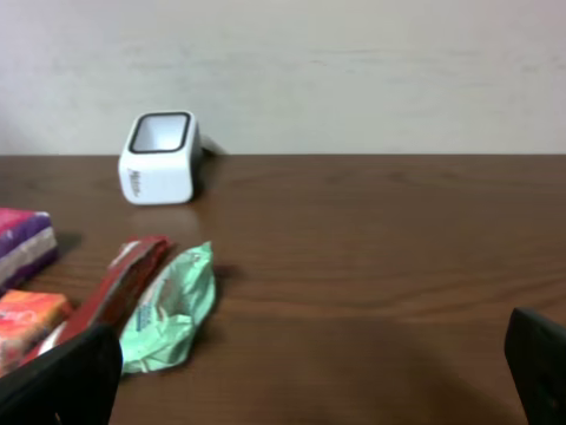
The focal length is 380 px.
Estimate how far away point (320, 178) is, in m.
0.535
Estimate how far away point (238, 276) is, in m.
0.366
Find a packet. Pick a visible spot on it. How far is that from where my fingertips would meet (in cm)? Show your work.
Where the fingertips would meet: at (303, 351), depth ≈ 9.5 cm
Packet: at (178, 299), depth ≈ 29.1 cm
Ahead = object depth - fingertip depth = 29.1 - 9.5 = 19.6 cm
Right of the fingertips ≈ -9.6 cm
Down from the fingertips ≈ 3.2 cm
Total distance = √(ahead² + right² + down²) = √(19.6² + (-9.6)² + 3.2²) = 22.1 cm
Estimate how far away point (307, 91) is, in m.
0.558
